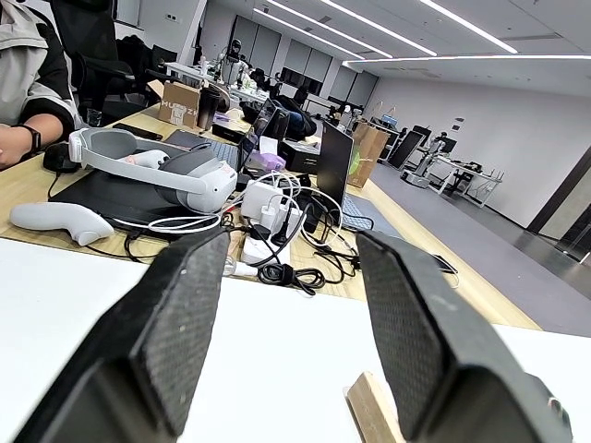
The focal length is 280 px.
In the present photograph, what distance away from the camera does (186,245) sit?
0.076 meters

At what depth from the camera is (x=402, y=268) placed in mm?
68

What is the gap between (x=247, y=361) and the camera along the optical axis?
330mm

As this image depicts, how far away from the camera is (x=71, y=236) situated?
38.9 cm

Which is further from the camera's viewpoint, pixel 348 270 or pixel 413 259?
pixel 348 270

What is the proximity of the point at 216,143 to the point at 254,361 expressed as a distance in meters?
0.938

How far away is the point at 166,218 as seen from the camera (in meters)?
0.498

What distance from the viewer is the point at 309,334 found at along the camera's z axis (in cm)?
40.0

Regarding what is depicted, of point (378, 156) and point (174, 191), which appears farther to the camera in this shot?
point (378, 156)

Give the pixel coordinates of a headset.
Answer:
(157, 167)

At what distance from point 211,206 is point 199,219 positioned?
0.104ft

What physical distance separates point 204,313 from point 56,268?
0.390m

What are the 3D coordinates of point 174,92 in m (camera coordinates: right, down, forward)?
(-0.455, -0.520, 1.079)

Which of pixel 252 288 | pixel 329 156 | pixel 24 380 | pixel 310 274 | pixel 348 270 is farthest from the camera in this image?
pixel 329 156

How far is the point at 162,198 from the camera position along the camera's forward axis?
19.94 inches

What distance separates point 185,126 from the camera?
1.146 metres

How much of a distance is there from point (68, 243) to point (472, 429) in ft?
1.639

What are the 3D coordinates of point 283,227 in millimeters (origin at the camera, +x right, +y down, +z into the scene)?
(-21, -2, 548)
